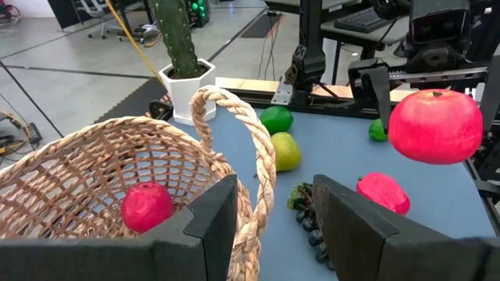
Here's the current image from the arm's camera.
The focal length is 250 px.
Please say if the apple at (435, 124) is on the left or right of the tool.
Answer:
right
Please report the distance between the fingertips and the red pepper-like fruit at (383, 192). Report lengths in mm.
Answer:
approx. 368 millimeters
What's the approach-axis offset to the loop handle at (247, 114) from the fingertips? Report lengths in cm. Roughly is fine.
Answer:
approx. 6 centimeters
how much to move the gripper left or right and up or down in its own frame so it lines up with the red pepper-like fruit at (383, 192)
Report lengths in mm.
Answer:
right by 204 millimeters; down by 160 millimeters
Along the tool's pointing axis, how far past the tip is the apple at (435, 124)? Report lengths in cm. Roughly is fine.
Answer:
approx. 12 centimeters
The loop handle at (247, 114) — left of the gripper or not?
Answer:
yes
